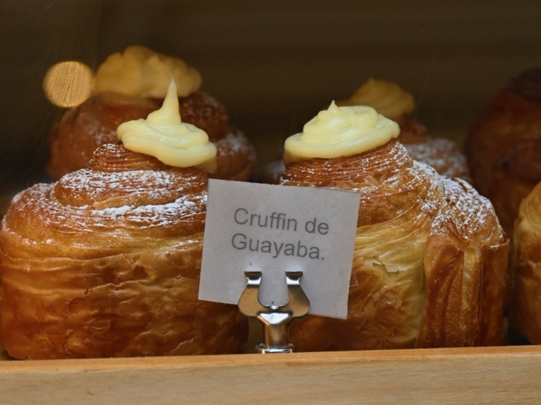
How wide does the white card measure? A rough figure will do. The white card: about 0.05 m.
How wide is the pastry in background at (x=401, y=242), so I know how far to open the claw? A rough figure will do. Around 0.08 m, I'd say.
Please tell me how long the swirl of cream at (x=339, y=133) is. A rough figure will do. Around 0.04 m, longest side.
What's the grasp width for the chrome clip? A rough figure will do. It's about 0.02 m across.
